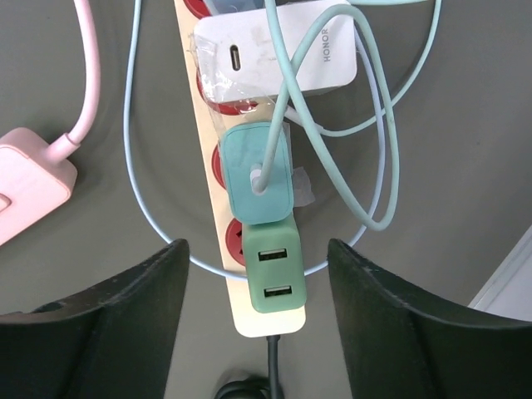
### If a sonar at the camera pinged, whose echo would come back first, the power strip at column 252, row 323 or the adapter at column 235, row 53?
the adapter

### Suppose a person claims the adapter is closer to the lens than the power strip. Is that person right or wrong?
right

